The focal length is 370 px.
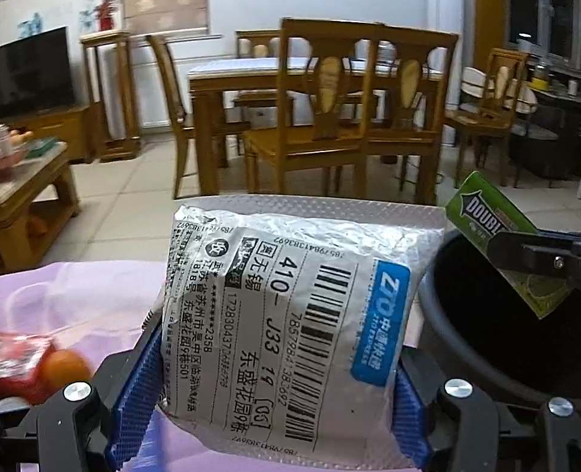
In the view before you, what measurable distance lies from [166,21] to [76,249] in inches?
92.39

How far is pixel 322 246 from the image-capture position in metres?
0.109

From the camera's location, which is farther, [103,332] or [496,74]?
[496,74]

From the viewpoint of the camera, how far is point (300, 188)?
2295 millimetres

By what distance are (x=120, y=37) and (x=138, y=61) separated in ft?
1.449

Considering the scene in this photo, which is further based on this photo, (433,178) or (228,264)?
(433,178)

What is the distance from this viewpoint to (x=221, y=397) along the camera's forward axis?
0.105 m

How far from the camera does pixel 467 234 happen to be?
0.617ft

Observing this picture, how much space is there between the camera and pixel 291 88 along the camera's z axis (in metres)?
1.459

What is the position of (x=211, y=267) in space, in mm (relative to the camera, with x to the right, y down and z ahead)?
(-23, 9, 108)

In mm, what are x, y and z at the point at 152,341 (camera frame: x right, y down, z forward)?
(-40, 31, 101)

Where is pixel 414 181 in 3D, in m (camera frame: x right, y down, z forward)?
(0.845, -0.366, 2.408)

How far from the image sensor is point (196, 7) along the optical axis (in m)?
2.838

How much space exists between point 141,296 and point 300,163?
1273 mm

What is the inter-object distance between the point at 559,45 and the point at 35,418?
201.32 inches

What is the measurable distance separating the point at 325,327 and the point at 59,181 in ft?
7.480

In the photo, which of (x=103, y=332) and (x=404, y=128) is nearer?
(x=103, y=332)

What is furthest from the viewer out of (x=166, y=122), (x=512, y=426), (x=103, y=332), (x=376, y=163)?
(x=166, y=122)

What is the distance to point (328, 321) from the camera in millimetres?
100

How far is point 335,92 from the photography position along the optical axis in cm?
141.3

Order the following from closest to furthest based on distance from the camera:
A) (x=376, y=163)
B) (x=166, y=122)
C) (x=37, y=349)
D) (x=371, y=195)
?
(x=37, y=349)
(x=371, y=195)
(x=376, y=163)
(x=166, y=122)

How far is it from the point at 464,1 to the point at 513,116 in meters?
1.502

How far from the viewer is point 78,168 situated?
274.6cm
